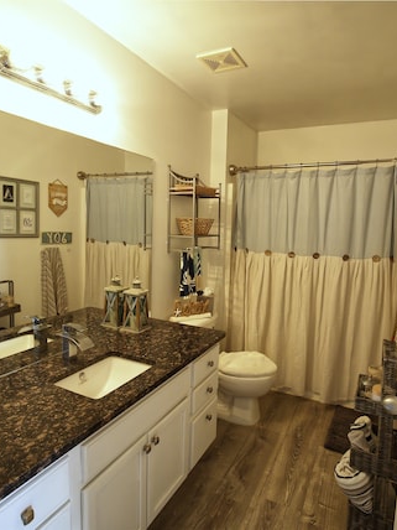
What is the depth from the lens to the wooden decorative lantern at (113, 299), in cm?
184.6
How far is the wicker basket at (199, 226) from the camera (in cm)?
246.3
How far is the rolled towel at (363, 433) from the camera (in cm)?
157.0
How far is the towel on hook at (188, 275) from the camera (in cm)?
247.9
